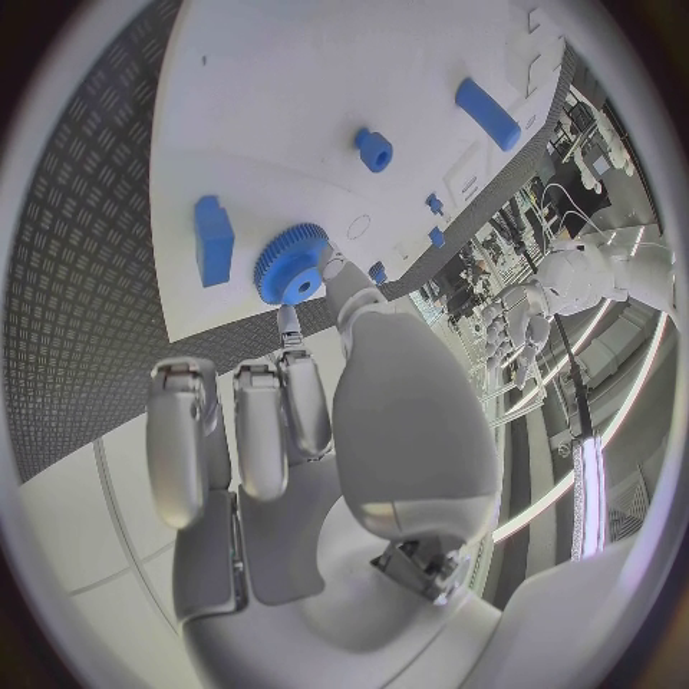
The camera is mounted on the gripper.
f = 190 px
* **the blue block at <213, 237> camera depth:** 56 millimeters
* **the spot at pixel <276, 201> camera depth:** 87 millimeters
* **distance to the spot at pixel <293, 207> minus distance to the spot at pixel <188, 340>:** -35 millimeters
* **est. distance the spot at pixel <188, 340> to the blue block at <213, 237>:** 114 millimeters
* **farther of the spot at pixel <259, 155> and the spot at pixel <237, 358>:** The spot at pixel <237, 358>
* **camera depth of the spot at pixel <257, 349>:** 230 millimeters
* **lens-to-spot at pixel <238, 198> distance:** 73 millimeters
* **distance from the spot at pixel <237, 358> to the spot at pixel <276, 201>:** 169 millimeters
